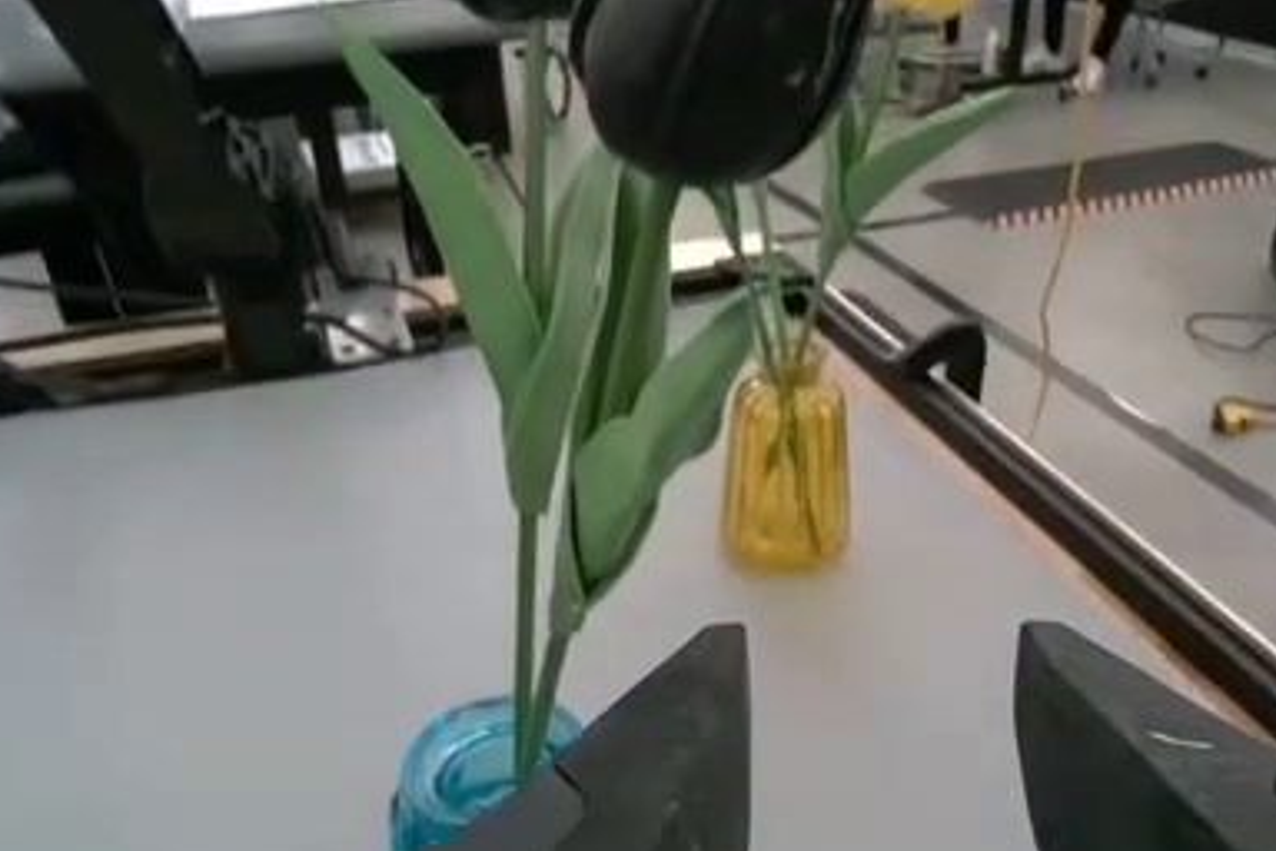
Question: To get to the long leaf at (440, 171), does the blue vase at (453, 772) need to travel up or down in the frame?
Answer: Up

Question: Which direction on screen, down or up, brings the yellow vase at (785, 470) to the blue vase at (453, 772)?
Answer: Down

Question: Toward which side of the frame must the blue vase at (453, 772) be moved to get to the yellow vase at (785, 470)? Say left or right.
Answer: Right

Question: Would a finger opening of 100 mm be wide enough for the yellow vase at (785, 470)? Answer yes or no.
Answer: Yes

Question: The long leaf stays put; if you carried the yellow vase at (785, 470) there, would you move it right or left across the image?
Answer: Left

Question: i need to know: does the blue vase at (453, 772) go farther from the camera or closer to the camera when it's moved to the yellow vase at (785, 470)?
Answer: Farther

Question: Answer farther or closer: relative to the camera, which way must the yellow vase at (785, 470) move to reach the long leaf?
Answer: Closer

